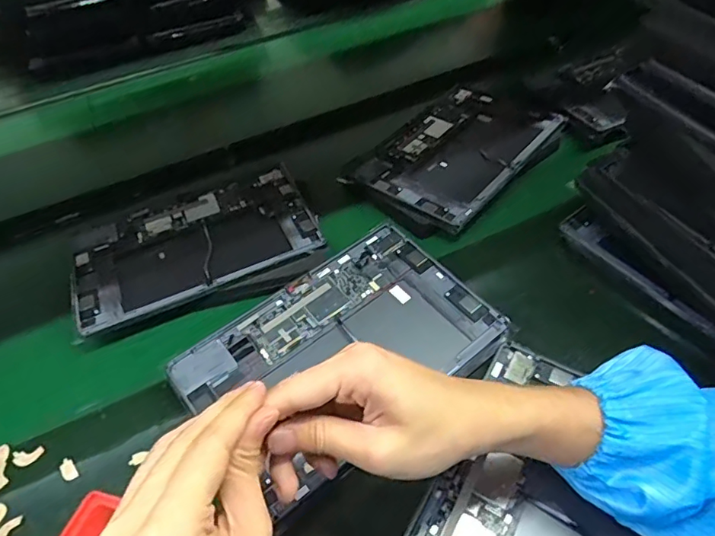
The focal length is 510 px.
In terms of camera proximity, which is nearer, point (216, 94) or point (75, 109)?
point (75, 109)

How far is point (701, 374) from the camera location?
44.4cm

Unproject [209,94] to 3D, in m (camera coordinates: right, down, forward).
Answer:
(-0.310, -0.366, 1.081)

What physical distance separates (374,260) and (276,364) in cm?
14.2

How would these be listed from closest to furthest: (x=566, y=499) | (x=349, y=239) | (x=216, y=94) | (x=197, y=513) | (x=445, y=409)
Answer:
(x=197, y=513)
(x=445, y=409)
(x=566, y=499)
(x=349, y=239)
(x=216, y=94)

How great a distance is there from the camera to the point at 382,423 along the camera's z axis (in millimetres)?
280

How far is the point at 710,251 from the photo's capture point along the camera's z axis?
411mm

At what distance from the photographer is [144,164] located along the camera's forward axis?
3.621 feet

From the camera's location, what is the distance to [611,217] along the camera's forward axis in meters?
0.493

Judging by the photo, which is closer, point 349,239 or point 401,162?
point 401,162

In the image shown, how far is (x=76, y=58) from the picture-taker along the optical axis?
2.978ft

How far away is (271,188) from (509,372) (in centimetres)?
35.5

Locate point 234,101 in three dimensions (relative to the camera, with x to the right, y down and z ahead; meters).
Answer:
(-0.270, -0.367, 1.133)

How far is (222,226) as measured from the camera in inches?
23.03

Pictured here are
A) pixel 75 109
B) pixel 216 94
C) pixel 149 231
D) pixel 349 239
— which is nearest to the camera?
pixel 149 231

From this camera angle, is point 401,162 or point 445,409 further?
point 401,162

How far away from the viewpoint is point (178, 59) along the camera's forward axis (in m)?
0.982

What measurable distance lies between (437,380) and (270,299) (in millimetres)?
233

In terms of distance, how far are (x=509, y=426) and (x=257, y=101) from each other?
1.031 m

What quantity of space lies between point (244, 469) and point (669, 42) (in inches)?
15.59

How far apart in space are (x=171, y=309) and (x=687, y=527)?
45.3 cm

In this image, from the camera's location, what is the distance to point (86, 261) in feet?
1.828

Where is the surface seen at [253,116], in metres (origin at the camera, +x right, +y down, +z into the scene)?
(-0.236, -0.345, 1.172)
